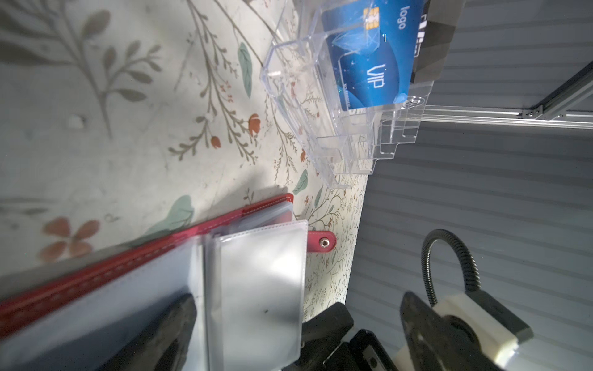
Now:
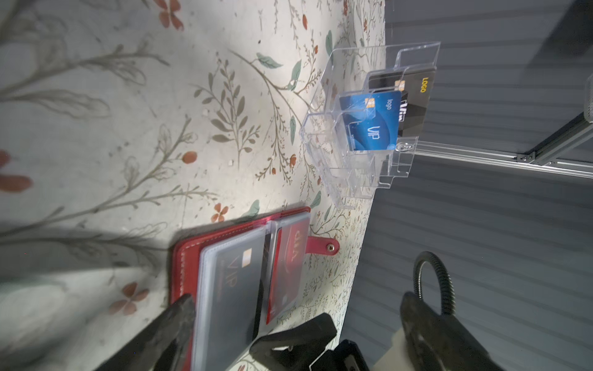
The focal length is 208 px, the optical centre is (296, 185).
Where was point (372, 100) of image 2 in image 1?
[374, 13]
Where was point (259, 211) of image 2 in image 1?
[195, 213]
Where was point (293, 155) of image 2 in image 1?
[253, 115]
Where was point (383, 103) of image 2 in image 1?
[393, 16]
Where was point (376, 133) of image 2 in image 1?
[380, 77]
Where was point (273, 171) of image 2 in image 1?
[215, 142]
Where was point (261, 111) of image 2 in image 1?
[157, 13]
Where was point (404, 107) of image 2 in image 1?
[422, 28]
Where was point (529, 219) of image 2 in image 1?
[535, 180]
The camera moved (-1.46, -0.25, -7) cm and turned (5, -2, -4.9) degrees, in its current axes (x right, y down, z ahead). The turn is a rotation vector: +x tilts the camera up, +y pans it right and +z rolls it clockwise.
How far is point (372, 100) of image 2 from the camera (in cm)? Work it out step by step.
Same point in image 1: (374, 13)
Lens distortion: small, but non-square pixels can throw off triangulation
Depth by eye ~ 19.2 cm
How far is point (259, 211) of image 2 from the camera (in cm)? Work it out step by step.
Same point in image 1: (195, 213)
Lens distortion: small
Corrected for the turn = (195, 213) rotated by (-5, 2, 4.9) degrees = (200, 223)
Parallax in x = 200 - 259 = -59 px
Pixels from centre = 200 - 296 = -96 px
Depth = (focal length * move right - pixels from centre * move ahead) / parallax = (208 * (-1.46) - (-96) * (-7)) / (-59) = (-303.68 - 672) / (-59) = -975.68 / (-59) = 16.5 cm
